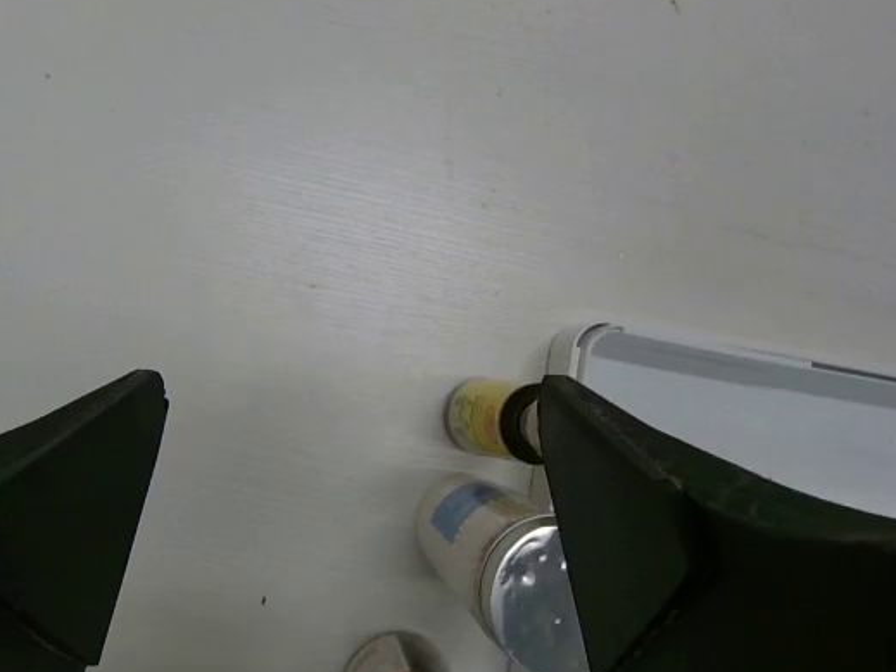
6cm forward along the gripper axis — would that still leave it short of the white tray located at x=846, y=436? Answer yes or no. yes
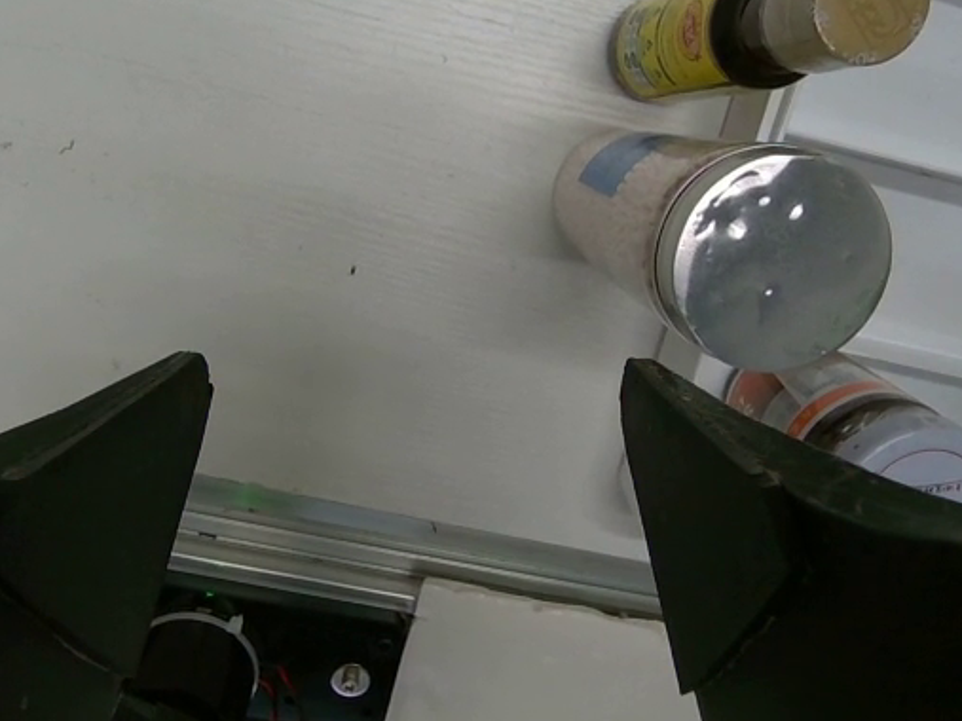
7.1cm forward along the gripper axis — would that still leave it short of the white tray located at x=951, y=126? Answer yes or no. yes
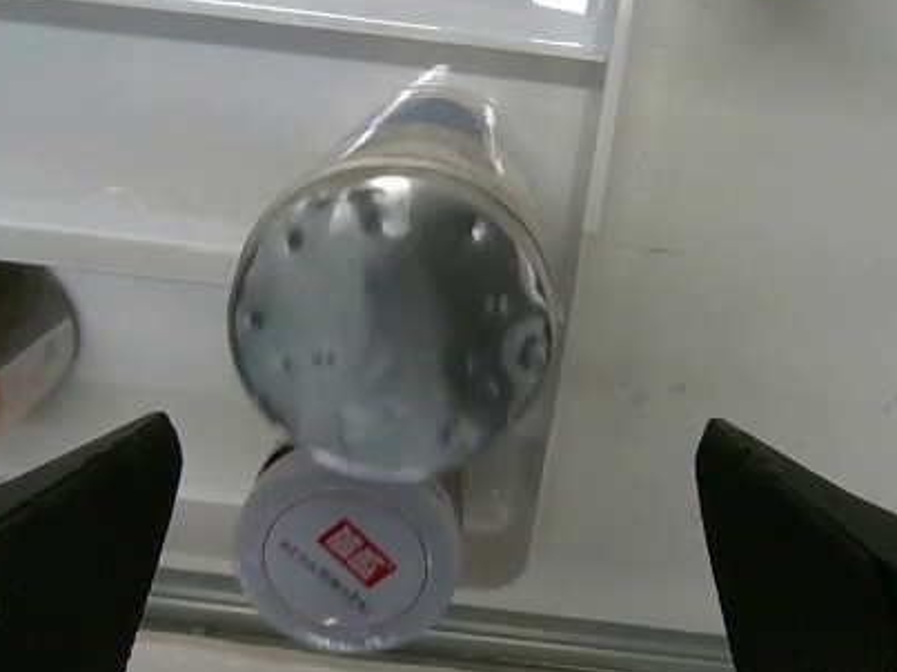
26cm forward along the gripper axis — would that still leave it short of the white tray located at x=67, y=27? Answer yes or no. no
